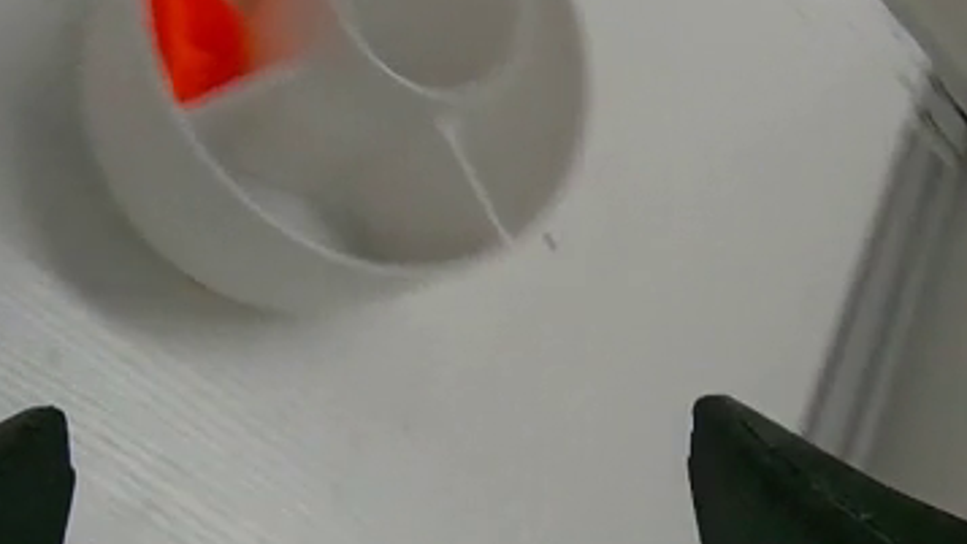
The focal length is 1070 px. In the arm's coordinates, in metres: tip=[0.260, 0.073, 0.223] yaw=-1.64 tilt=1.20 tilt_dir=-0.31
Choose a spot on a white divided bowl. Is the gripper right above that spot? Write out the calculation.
White divided bowl: at (396, 139)
Where the gripper would land: (53, 508)
Error right in the picture ≈ 0.069 m
Error up in the picture ≈ 0.100 m
Picture right, in the arm's axes = (cos(yaw), sin(yaw)) = (cos(-1.64), sin(-1.64)) = (-0.069, -0.998)
Picture up, in the arm's axes = (-sin(yaw), cos(yaw)) = (0.998, -0.069)
Move = error right × picture right + error up × picture up = 0.069 × (-0.069, -0.998) + 0.100 × (0.998, -0.069) = (0.095, -0.076) m
Target = tip + move = (0.260, 0.073) + (0.095, -0.076) = (0.355, -0.003) m
Distance to move = √(0.095² + (-0.076)²) = 0.122 m
Lined up (within 0.02 m)? 0.122 ≥ 0.02, so no
